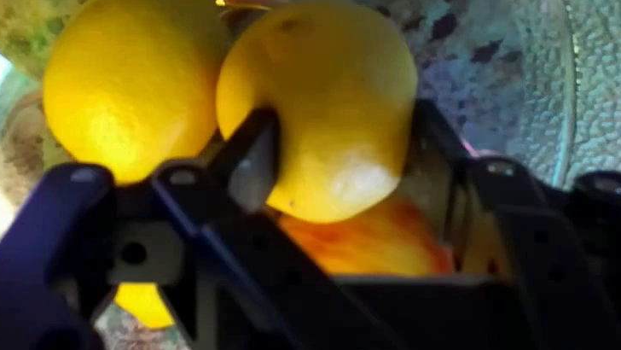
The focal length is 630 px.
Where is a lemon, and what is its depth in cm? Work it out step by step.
Pixel: (320, 61)
Edges: (216, 94), (409, 124)
Size in pixels = sqrt((409 - 216)**2 + (124 - 94)**2) = 195 px
Physical size ~ 5.0 cm
Depth = focal length * physical size / size in pixels = 630 * 5.0 / 195 = 16.2 cm
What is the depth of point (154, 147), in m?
0.17
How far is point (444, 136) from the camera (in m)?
0.14
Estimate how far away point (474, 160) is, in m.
0.13
